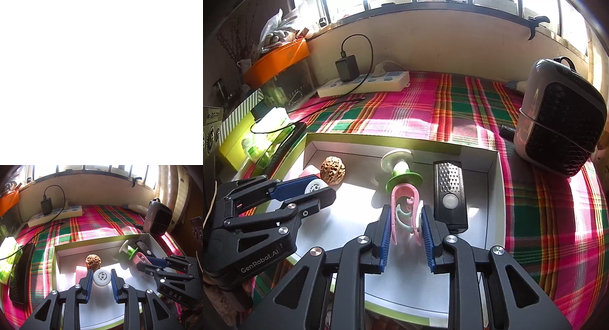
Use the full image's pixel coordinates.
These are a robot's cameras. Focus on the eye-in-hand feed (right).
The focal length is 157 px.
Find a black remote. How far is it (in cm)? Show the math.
Position in the image: (451, 196)
Edges: (433, 198), (465, 196)
Span in the image = sqrt((465 - 433)**2 + (198 - 196)**2) = 32 px
Real span ~ 2.6 cm
Distance from the camera = focal length * real span / span in the image = 157 * 2.6 / 32 = 12.8 cm
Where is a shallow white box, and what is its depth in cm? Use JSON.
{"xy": [495, 183], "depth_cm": 12.6}
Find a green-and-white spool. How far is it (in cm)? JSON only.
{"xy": [401, 169], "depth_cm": 13.7}
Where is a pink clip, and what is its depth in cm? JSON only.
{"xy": [405, 203], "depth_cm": 12.7}
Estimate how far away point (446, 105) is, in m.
0.252
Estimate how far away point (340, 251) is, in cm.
7.3
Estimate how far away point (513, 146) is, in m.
0.175
